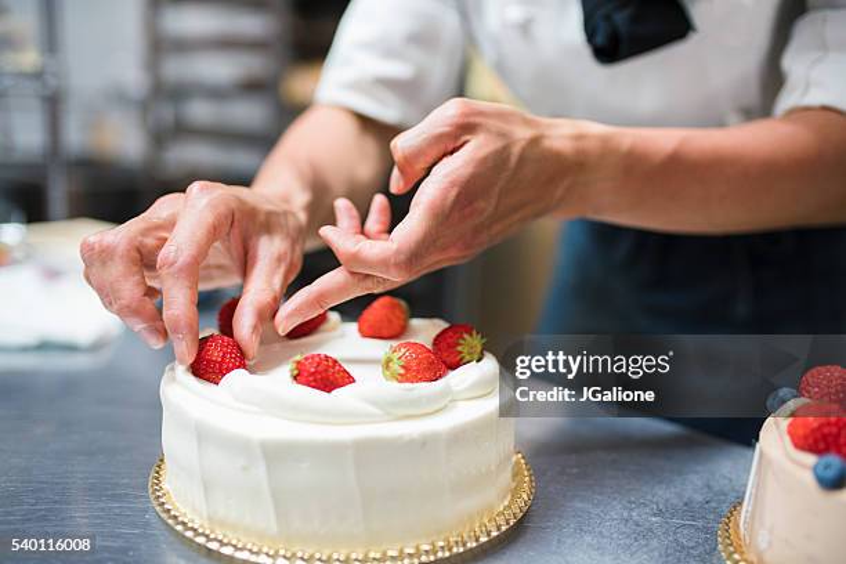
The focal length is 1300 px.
1. what is distance of the red strawberry seen at (412,364) to the camera
In centimetres, please. Use a full sentence.
The estimated depth of the red strawberry seen at (412,364) from the camera is 65.7 centimetres.
2. What distance is point (845,282) from the camera at? In centimetres, please. Use a full sentence.
Point (845,282) lies at roughly 92.1 centimetres from the camera.
3. the depth at point (622,183)? In centimetres, please. Use a full sentence.
The range from the camera to point (622,183) is 75.3 centimetres.
4. Say the depth of point (550,466). In centimetres, please. Use a full sentence.
The distance between the lens and point (550,466) is 74.8 centimetres.
5. the camera and point (819,42) more than 99 centimetres apart? (yes/no)
No.
6. Please compute the straight-line distance between the red strawberry seen at (412,364) and point (622,183). In centimetres, please. Use a full sentence.
Between the red strawberry seen at (412,364) and point (622,183), the distance is 18.3 centimetres.
